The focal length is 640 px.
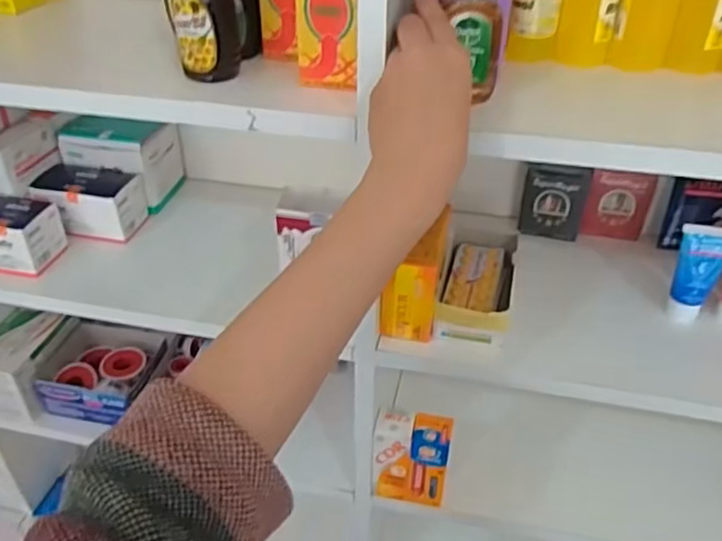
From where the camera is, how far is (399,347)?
1.899ft

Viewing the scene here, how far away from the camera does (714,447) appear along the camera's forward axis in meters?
0.73

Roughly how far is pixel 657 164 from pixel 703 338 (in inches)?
9.30

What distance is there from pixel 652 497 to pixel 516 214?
14.24 inches

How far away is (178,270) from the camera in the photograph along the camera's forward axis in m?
0.74

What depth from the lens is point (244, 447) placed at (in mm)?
319

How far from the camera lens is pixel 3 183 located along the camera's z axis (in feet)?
2.18

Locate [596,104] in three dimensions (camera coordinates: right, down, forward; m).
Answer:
(0.199, -0.140, 0.541)

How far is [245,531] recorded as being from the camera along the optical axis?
0.32 m

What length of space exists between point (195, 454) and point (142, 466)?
0.98 inches

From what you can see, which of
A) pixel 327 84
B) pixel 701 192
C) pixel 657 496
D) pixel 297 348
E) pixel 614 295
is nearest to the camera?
pixel 297 348

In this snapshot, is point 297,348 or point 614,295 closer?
point 297,348

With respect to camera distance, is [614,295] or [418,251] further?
[614,295]

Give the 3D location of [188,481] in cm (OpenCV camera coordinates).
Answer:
(-8.2, 10.0, 30.2)

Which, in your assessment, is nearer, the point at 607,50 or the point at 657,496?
the point at 607,50

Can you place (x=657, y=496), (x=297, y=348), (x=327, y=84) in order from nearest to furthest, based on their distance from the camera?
(x=297, y=348)
(x=327, y=84)
(x=657, y=496)

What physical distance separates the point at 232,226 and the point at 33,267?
23.2cm

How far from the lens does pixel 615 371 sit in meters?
0.59

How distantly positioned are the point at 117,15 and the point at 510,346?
1.743 feet

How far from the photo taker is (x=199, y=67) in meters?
0.49

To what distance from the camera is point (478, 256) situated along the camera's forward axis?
2.087 feet

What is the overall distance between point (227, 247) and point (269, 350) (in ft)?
1.50

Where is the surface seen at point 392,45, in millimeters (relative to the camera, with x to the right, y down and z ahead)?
(20, -146, 414)
